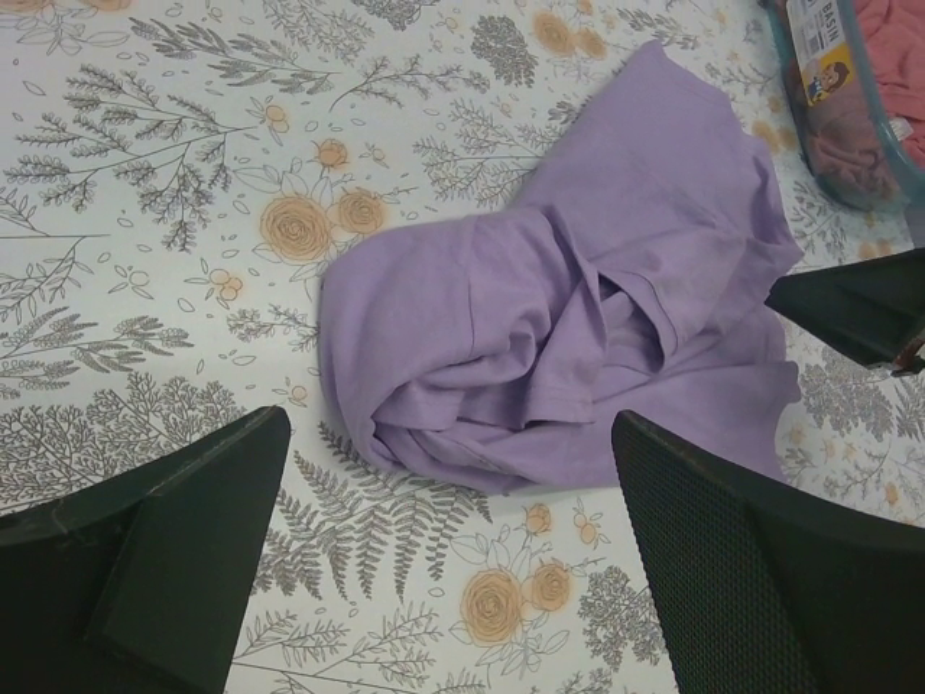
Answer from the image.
The purple fabric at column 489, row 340 lies to the gripper's right.
The depth of the purple fabric is twenty-nine centimetres.
